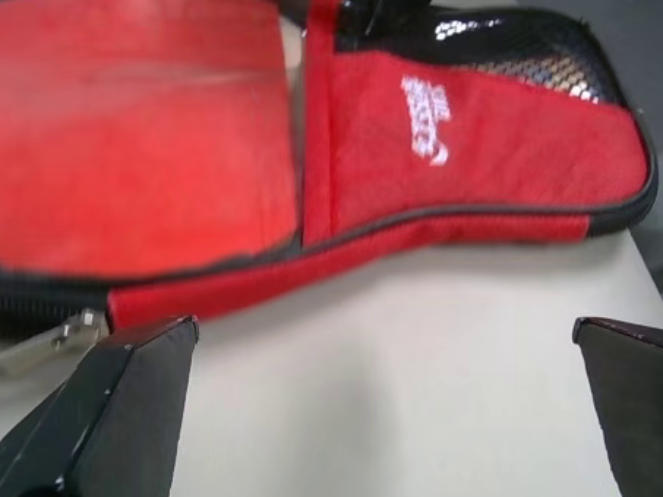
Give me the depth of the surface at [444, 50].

I'd say 22.3 centimeters.

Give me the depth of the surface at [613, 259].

I'd say 19.6 centimeters.

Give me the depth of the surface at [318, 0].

I'd say 22.7 centimeters.

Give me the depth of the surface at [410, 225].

I'd say 17.3 centimeters.

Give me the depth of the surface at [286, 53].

I'd say 22.1 centimeters.

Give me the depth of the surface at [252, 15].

I'd say 23.1 centimeters.

